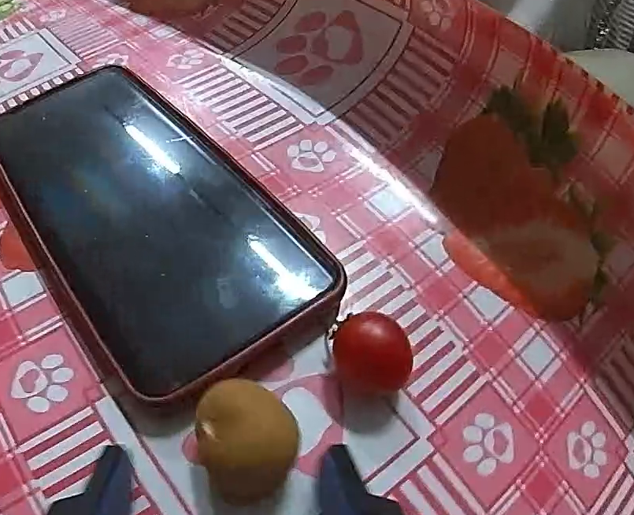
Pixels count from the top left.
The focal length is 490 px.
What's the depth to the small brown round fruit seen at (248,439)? Roughly 3.9 in from the viewpoint.
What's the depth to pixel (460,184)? Roughly 7.1 in from the viewpoint.
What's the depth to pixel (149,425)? Roughly 4.6 in from the viewpoint.
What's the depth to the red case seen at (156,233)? Roughly 5.7 in from the viewpoint.
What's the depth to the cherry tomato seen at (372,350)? Roughly 4.8 in from the viewpoint.
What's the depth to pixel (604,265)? Roughly 6.1 in from the viewpoint.
